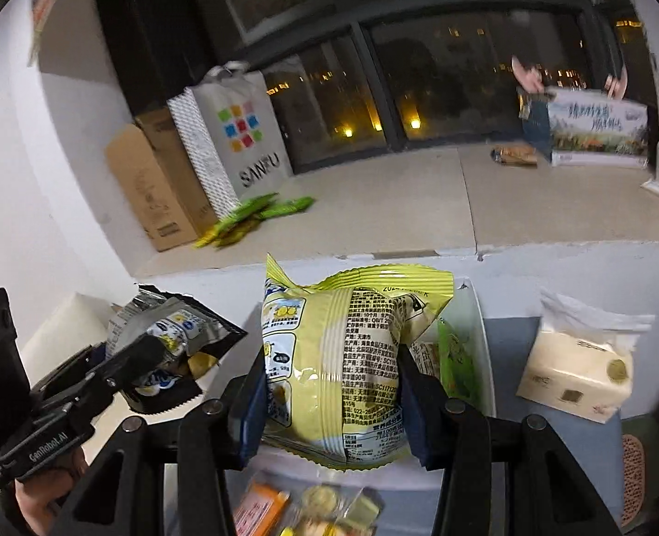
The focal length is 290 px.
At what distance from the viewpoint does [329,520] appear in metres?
0.206

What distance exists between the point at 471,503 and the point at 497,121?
2.822ft

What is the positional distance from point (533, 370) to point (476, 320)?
8.3 cm

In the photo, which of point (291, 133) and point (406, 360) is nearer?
point (406, 360)

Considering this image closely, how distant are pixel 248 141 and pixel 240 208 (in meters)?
0.286

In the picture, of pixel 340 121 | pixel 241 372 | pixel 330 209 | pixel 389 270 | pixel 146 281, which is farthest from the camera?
pixel 340 121

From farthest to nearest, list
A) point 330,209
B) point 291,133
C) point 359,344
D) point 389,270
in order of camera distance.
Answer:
1. point 291,133
2. point 330,209
3. point 389,270
4. point 359,344

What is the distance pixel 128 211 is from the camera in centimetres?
70.9

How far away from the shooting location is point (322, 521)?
204 millimetres

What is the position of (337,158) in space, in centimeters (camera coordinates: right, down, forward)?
(2.5, -35.5, 87.6)

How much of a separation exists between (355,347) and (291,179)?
2.925 ft

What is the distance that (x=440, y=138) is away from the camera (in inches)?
28.29

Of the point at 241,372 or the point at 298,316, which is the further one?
the point at 241,372

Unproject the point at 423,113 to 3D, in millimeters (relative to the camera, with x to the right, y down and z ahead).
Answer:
(267, -446, 698)

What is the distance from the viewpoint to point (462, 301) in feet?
0.987

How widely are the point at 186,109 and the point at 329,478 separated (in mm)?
808

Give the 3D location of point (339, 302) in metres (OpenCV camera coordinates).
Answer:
(0.003, 0.013, 0.102)

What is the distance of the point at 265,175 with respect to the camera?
821 millimetres

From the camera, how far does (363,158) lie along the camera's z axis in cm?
82.5

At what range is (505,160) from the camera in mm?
478

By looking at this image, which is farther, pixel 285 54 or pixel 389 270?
pixel 285 54

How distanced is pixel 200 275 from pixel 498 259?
21.16 inches

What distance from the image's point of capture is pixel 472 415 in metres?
0.064
